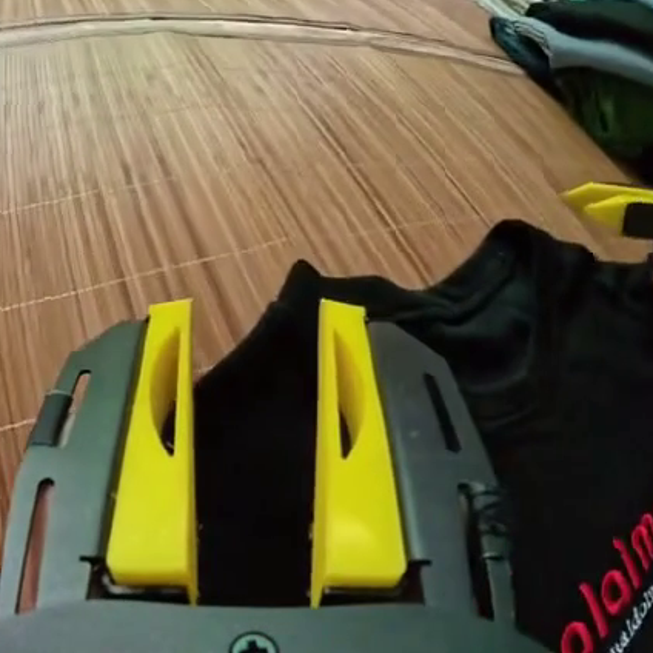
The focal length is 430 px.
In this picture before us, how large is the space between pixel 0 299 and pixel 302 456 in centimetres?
19.8

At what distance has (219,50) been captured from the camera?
1.413ft

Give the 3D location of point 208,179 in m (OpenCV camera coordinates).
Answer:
(-0.089, -0.114, 0.317)

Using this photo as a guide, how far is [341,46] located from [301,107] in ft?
0.711

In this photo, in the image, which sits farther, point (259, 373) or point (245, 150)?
point (245, 150)

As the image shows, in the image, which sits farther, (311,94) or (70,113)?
(311,94)

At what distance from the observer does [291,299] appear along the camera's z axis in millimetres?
245

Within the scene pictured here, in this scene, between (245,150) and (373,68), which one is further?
(373,68)

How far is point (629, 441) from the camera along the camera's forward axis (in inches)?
13.10

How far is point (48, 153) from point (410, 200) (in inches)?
12.47

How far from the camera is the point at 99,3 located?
42.2 centimetres

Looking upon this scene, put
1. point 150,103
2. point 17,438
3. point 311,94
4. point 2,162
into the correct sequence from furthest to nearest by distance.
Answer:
point 311,94 > point 150,103 > point 2,162 > point 17,438

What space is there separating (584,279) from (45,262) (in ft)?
1.623

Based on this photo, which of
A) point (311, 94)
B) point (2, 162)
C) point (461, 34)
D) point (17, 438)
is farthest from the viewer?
point (461, 34)

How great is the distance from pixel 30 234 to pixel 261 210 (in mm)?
168

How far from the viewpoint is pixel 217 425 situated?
213mm

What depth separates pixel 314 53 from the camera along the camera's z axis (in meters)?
0.505

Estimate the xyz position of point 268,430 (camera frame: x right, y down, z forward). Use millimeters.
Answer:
(-29, 54, 223)

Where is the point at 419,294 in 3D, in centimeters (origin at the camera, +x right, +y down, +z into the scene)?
(6.9, -2.3, 31.8)

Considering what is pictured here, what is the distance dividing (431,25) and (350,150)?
2.088ft

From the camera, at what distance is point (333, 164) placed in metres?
0.385

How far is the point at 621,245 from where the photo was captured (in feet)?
1.850

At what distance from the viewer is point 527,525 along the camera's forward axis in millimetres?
254
